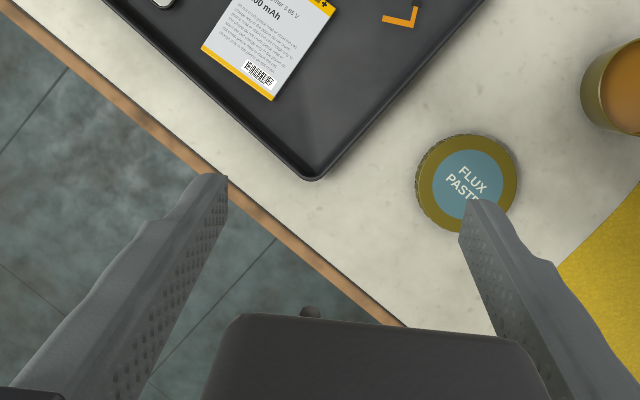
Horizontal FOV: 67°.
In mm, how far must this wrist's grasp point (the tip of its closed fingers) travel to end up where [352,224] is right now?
192

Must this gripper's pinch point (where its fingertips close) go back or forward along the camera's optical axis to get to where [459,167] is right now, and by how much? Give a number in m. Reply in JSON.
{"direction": "forward", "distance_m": 0.173}

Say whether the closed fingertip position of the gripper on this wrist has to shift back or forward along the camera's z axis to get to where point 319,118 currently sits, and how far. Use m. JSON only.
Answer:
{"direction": "forward", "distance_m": 0.175}

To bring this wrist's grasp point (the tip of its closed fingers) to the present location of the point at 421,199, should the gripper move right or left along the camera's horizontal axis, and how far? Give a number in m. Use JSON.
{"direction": "right", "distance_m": 0.064}

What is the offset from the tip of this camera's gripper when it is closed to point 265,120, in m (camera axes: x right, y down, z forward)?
(-0.047, -0.059, 0.176)

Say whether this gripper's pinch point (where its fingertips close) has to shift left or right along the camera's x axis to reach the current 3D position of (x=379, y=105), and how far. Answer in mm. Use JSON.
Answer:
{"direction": "right", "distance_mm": 33}

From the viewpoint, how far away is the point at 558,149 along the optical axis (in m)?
0.350

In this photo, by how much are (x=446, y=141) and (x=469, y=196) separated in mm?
43

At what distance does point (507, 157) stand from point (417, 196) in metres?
0.068

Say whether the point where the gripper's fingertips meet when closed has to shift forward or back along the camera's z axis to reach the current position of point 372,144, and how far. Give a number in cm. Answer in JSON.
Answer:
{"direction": "forward", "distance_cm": 18.1}

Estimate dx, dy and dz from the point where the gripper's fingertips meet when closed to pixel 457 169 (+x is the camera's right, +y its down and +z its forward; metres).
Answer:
(0.088, -0.024, 0.173)

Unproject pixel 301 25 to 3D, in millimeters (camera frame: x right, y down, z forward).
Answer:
(-13, -118, 329)

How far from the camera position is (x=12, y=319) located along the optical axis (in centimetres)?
117.8

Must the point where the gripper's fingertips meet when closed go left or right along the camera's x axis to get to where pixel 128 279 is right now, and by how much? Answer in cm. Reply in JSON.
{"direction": "left", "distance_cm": 5.0}

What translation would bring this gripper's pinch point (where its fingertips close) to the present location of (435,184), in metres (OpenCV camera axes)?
(0.073, -0.014, 0.175)

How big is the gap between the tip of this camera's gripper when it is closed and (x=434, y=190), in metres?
0.190

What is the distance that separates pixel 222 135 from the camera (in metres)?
0.349

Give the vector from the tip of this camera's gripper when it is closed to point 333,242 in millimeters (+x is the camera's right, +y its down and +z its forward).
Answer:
(1, 29, 193)

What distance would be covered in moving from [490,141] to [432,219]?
67 mm

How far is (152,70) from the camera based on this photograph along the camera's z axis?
0.342 m
